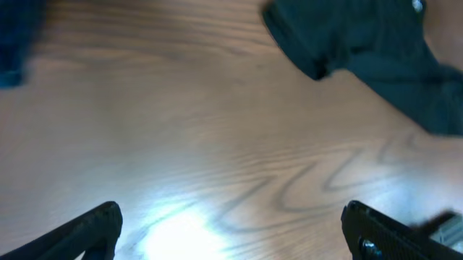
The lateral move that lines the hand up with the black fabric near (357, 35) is 0.223 m to the right.
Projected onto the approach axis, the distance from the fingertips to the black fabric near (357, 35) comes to 0.379 m.
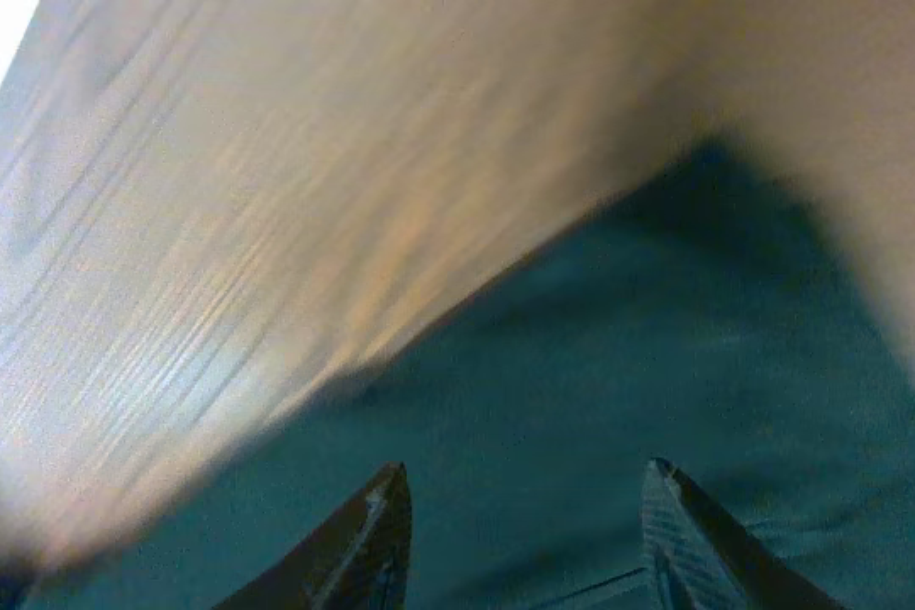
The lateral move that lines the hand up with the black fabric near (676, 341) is 0.052 m to the right.
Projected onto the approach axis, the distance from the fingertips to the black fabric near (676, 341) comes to 0.095 m.
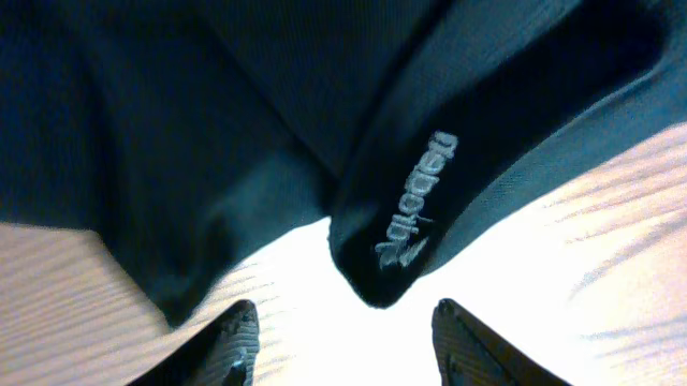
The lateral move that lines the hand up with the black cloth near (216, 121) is 0.036 m to the left.
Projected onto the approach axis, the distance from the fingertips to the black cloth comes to 0.026 m.
